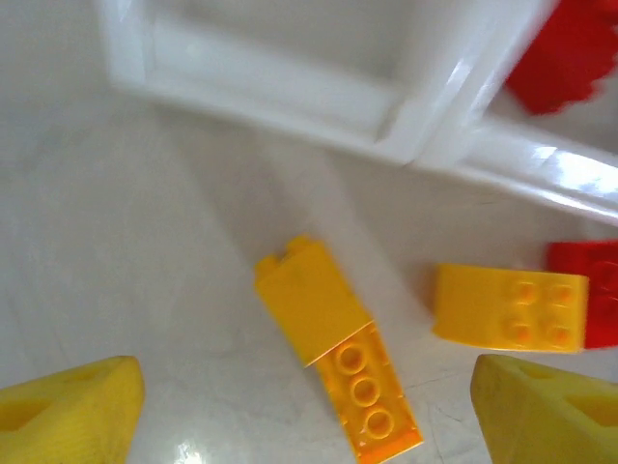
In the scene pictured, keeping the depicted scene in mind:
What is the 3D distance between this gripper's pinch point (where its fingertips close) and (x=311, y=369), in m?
0.090

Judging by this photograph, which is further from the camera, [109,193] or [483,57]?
[109,193]

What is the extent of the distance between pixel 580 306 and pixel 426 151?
90 mm

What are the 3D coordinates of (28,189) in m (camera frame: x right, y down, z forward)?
(-0.121, -0.019, 0.165)

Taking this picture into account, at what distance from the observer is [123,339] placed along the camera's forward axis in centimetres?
16.9

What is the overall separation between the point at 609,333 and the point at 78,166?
0.251 m

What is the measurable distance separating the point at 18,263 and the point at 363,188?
0.520ft

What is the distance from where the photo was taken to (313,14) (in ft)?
0.591

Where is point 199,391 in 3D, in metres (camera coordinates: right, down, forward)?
(-0.047, 0.072, 0.172)

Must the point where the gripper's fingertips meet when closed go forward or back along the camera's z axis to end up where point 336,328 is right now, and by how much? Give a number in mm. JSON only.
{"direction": "forward", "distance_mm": 55}

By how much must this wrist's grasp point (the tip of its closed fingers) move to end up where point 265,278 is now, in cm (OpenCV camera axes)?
(-1.6, -1.7, 5.5)

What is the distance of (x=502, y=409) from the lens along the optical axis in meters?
0.080

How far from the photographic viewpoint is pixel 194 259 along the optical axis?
173mm

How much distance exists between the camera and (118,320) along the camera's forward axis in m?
0.169

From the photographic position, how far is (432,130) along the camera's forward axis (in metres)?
0.138

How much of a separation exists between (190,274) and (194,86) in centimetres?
8.1

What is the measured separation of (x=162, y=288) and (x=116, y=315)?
23 millimetres

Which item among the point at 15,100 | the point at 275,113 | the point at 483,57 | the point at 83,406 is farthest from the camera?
the point at 15,100

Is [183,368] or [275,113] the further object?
[183,368]

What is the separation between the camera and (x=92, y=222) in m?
0.168

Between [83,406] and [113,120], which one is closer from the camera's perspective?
[83,406]

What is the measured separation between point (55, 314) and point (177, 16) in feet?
0.474

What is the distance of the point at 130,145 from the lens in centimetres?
17.0

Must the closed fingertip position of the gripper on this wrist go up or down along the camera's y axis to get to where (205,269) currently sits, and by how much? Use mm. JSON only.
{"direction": "up", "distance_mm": 19}

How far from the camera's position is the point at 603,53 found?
0.510ft

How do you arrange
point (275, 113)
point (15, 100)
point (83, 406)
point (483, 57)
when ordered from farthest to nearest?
point (15, 100)
point (275, 113)
point (483, 57)
point (83, 406)

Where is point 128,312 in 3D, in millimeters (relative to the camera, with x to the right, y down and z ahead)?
(-78, 36, 169)
